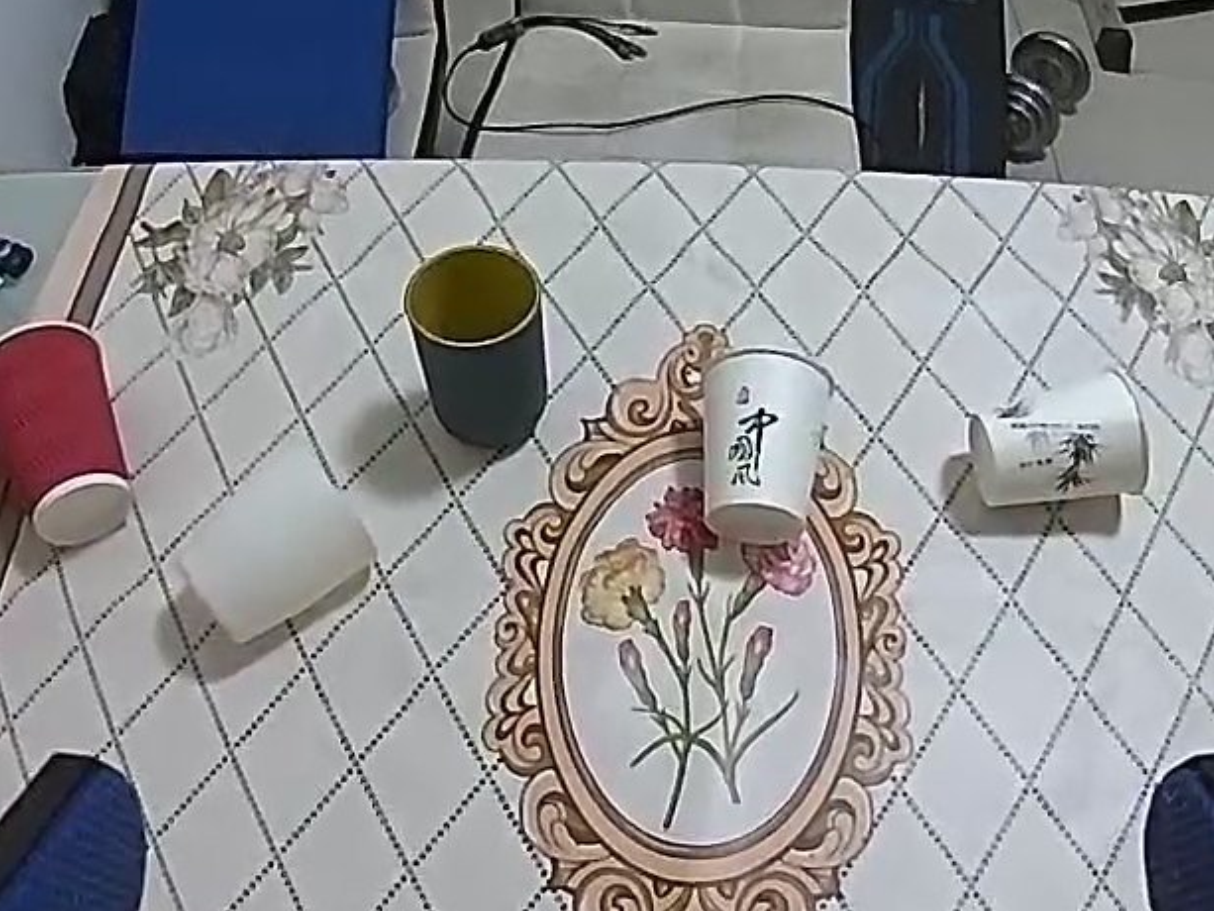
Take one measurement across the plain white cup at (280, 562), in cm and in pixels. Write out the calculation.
True size ~ 7.7 cm
Opposite edges: (232, 493), (311, 607)
Apparent size = sqrt((311 - 232)**2 + (607 - 493)**2) = 139 px
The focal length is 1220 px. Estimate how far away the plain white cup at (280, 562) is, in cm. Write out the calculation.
Distance = focal length * true size / apparent size = 1220 * 7.7 / 139 = 67.6 cm
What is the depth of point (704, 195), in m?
0.87
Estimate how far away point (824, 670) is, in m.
0.66
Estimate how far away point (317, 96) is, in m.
1.29
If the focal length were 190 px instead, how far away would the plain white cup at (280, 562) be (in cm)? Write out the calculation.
Distance = focal length * true size / apparent size = 190 * 7.7 / 139 = 10.5 cm
